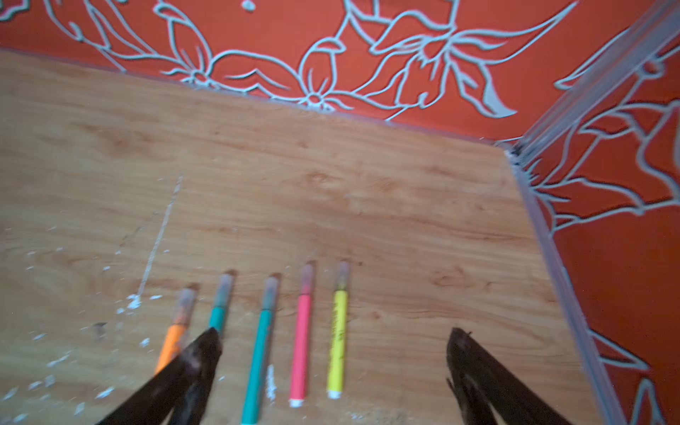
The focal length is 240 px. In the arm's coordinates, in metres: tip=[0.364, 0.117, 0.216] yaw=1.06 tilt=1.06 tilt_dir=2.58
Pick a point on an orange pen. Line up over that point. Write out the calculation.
Orange pen: at (166, 351)
Spot straight below the gripper: (313, 363)
Gap right in the image ~ -0.150 m
Gap up in the image ~ 0.009 m
Image right, in the arm's axes = (cos(yaw), sin(yaw)) = (cos(1.06), sin(1.06)) = (0.489, 0.872)
Image up, in the arm's axes = (-sin(yaw), cos(yaw)) = (-0.872, 0.489)
Move = gap right * image right + gap up * image up = -0.150 * (0.489, 0.872) + 0.009 * (-0.872, 0.489) = (-0.081, -0.126) m
Goal = tip + move = (0.364, 0.117) + (-0.081, -0.126) = (0.283, -0.009) m
Distance to move = sqrt((-0.081)**2 + (-0.126)**2) = 0.150 m
Lined up before the move (within 0.02 m)? 0.150 >= 0.02, so no
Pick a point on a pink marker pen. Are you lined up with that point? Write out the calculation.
Pink marker pen: at (298, 374)
Spot straight below the gripper: (313, 363)
Gap right in the image ~ -0.014 m
Gap up in the image ~ -0.009 m
Image right, in the arm's axes = (cos(yaw), sin(yaw)) = (cos(1.06), sin(1.06)) = (0.489, 0.872)
Image up, in the arm's axes = (-sin(yaw), cos(yaw)) = (-0.872, 0.489)
Move = gap right * image right + gap up * image up = -0.014 * (0.489, 0.872) + (-0.009) * (-0.872, 0.489) = (0.001, -0.017) m
Goal = tip + move = (0.364, 0.117) + (0.001, -0.017) = (0.365, 0.100) m
Distance to move = sqrt(0.001**2 + (-0.017)**2) = 0.017 m
Lined up (within 0.02 m)? 0.017 < 0.02, so yes
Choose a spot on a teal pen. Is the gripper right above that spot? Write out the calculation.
Teal pen: at (251, 404)
Spot straight below the gripper: (313, 363)
Gap right in the image ~ -0.058 m
Gap up in the image ~ -0.032 m
Image right, in the arm's axes = (cos(yaw), sin(yaw)) = (cos(1.06), sin(1.06)) = (0.489, 0.872)
Image up, in the arm's axes = (-sin(yaw), cos(yaw)) = (-0.872, 0.489)
Move = gap right * image right + gap up * image up = -0.058 * (0.489, 0.872) + (-0.032) * (-0.872, 0.489) = (0.000, -0.066) m
Goal = tip + move = (0.364, 0.117) + (0.000, -0.066) = (0.364, 0.051) m
Distance to move = sqrt(0.000**2 + (-0.066)**2) = 0.066 m
Lined up (within 0.02 m)? 0.066 >= 0.02, so no
